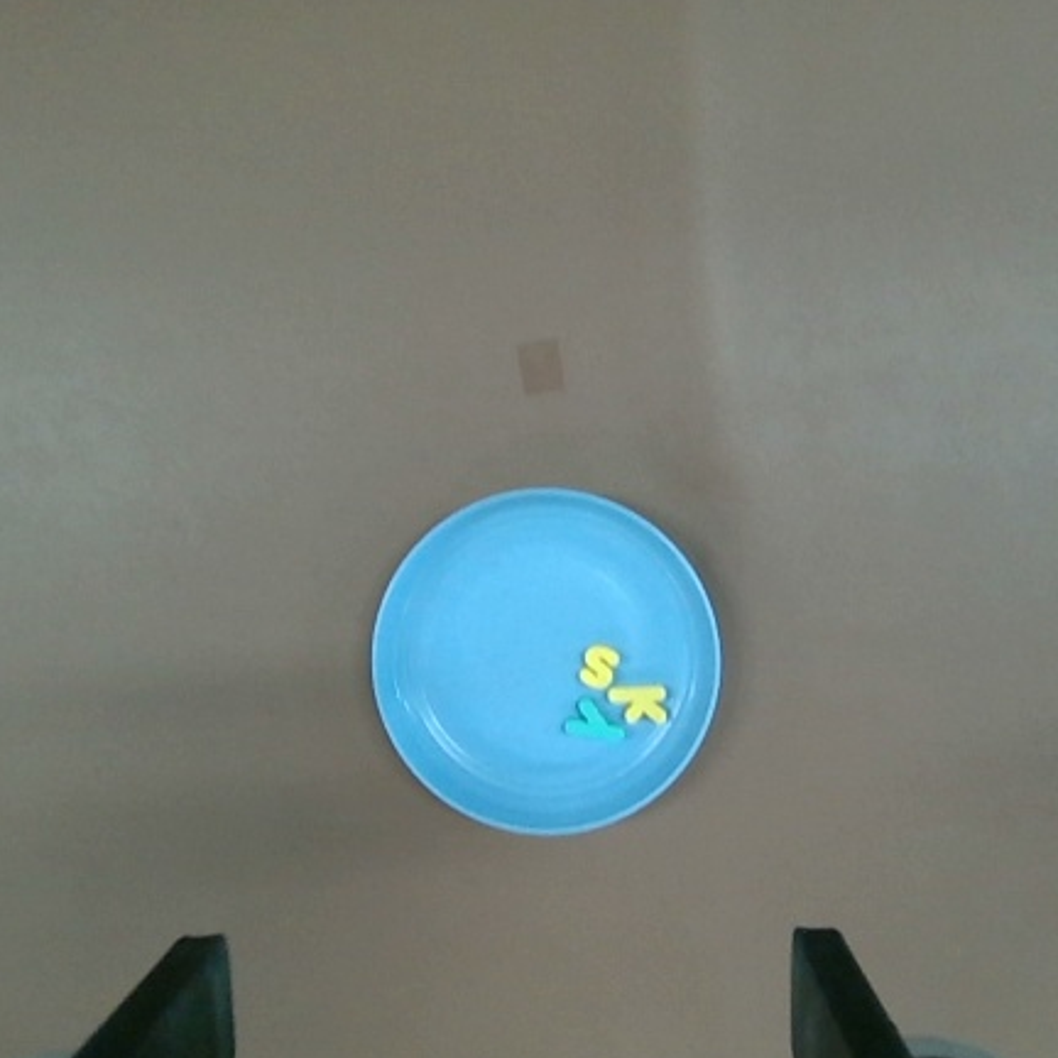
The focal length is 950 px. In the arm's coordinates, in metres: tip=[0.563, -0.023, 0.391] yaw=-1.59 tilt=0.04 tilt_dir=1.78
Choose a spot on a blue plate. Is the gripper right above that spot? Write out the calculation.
Blue plate: pixel (544, 660)
Spot straight below the gripper: (587, 632)
Offset right in the image ≈ -0.025 m
Offset up in the image ≈ -0.015 m
Image right, in the arm's axes = (cos(yaw), sin(yaw)) = (cos(-1.59), sin(-1.59)) = (-0.019, -1.000)
Image up, in the arm's axes = (-sin(yaw), cos(yaw)) = (1.000, -0.019)
Move = offset right × image right + offset up × image up = -0.025 × (-0.019, -1.000) + (-0.015) × (1.000, -0.019) = (-0.015, 0.025) m
New position = tip + move = (0.563, -0.023) + (-0.015, 0.025) = (0.548, 0.002) m
Distance to move = √((-0.015)² + 0.025²) = 0.029 m
Lined up (within 0.02 m)? 0.029 ≥ 0.02, so no
